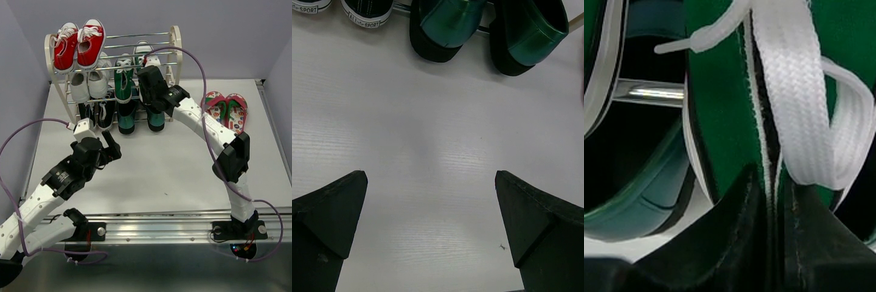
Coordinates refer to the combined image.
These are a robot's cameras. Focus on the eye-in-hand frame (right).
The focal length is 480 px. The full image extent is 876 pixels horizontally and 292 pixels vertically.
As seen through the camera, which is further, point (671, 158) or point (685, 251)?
point (671, 158)

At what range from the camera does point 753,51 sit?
0.392ft

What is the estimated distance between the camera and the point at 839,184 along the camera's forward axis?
130 millimetres

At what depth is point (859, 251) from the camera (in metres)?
0.079

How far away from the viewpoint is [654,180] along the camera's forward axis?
0.267 meters

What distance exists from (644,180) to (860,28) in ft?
0.512

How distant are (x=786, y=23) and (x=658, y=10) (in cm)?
18.1

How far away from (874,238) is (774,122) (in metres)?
0.138

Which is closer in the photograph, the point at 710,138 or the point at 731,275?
the point at 731,275

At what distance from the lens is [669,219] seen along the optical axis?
31.2 cm

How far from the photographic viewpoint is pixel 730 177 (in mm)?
146

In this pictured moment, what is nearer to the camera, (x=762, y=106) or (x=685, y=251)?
(x=685, y=251)

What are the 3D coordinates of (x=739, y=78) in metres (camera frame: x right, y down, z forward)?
(0.003, -0.019, 0.132)

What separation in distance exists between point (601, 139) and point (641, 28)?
6.4 centimetres

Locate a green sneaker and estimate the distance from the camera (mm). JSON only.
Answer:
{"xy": [719, 59], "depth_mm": 135}

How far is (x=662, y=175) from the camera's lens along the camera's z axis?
272mm

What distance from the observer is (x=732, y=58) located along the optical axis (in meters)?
0.131

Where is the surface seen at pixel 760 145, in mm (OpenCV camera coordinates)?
(8, 0, 129)
